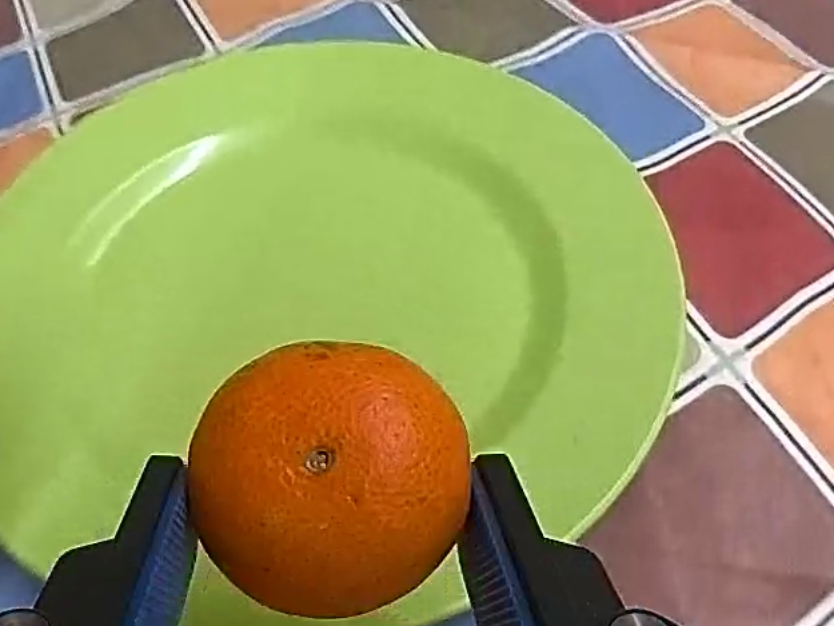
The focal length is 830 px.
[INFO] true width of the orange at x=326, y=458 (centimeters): 3.9
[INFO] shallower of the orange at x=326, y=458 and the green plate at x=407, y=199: orange
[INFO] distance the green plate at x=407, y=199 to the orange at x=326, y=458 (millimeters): 171
